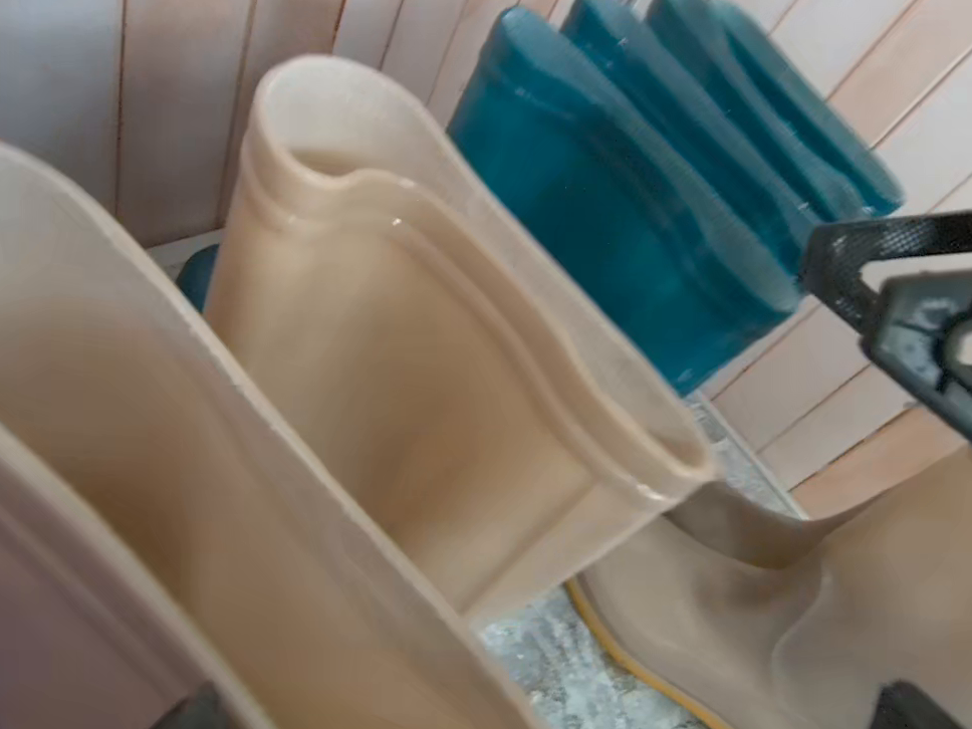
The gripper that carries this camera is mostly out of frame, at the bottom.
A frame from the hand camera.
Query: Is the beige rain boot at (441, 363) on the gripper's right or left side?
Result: Left.
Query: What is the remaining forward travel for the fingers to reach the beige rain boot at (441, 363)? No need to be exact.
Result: 10 cm.
